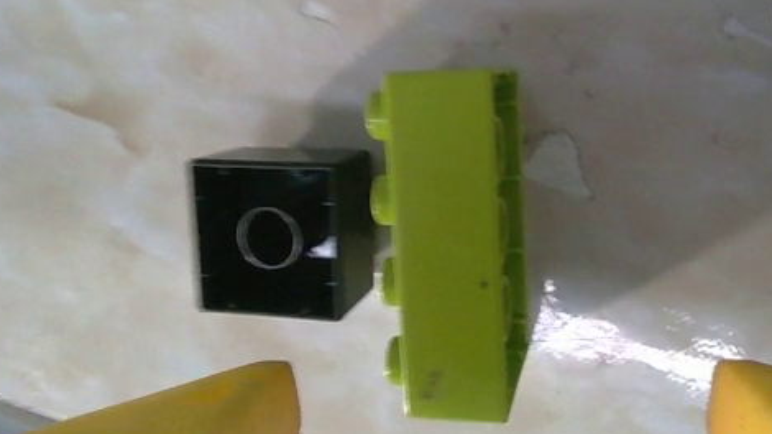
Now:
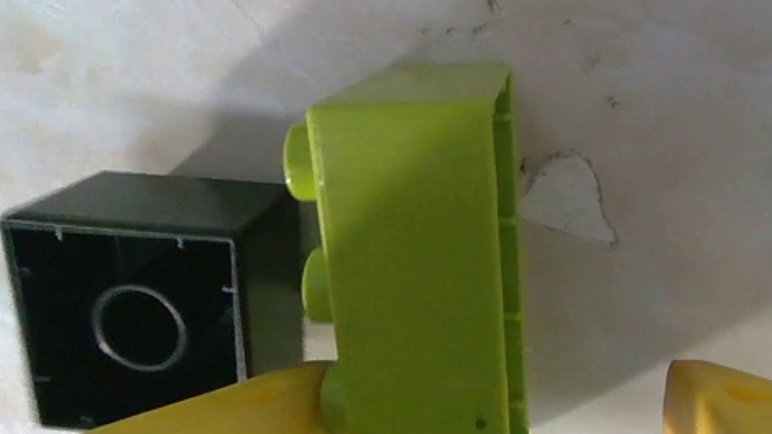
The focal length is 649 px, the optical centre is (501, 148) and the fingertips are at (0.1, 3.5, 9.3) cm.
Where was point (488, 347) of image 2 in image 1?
[490, 230]
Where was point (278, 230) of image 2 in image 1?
[357, 176]
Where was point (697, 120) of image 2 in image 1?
[647, 107]
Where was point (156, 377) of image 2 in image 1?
[277, 273]
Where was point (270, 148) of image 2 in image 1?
[354, 131]
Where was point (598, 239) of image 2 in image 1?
[580, 194]
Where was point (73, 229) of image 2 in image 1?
[232, 167]
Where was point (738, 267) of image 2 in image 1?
[681, 216]
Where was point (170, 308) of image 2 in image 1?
[288, 223]
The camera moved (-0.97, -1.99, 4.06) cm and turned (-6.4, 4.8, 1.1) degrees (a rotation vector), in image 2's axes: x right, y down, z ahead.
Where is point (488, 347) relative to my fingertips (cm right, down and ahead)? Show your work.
In image 1: (490, 230)
Lens distortion: small
Corrected for the turn = (490, 230) rotated by (6.4, -4.8, -1.1) degrees = (437, 158)
Disparity in y = 158 - 347 = -189 px
Pixels from centre = 158 - 148 = 10 px
Depth = (focal length × move down - pixels from centre × move ahead) / disparity = (649 × (-1.99) - 10 × 4.06) / (-189) = (-1291.51 - 40.6) / (-189) = -1332.11 / (-189) = 7.0 cm
Right of the camera = (x - centre x) × depth / focal length = (488 - 501) × 7.0 / 649 = -0.1 cm
Down from the camera = (y - centre y) × depth / focal length = (347 - 148) × 7.0 / 649 = 2.1 cm
From the fingertips = (right, down, depth) - fingertips = (-0.1, 2.1, 7.0) - (0.1, 3.5, 9.3) = (-0.2, -1.4, -2.3) cm
Between the fingers? no
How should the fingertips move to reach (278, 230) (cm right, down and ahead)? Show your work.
In image 1: (357, 176)
Lens distortion: small
Corrected for the turn = (357, 176) rotated by (6.4, -4.8, -1.1) degrees = (298, 107)
Disparity in y = 107 - 230 = -123 px
Pixels from centre = 107 - 148 = -41 px
Depth = (focal length × move down - pixels from centre × move ahead) / disparity = (649 × (-1.99) - (-41) × 4.06) / (-123) = (-1291.51 - (-166.46)) / (-123) = -1125.05 / (-123) = 9.1 cm
Right of the camera = (x - centre x) × depth / focal length = (278 - 501) × 9.1 / 649 = -3.1 cm
Down from the camera = (y - centre y) × depth / focal length = (230 - 148) × 9.1 / 649 = 1.1 cm
From the fingertips = (right, down, depth) - fingertips = (-3.1, 1.1, 9.1) - (0.1, 3.5, 9.3) = (-3.2, -2.4, -0.2) cm
Between the fingers? no
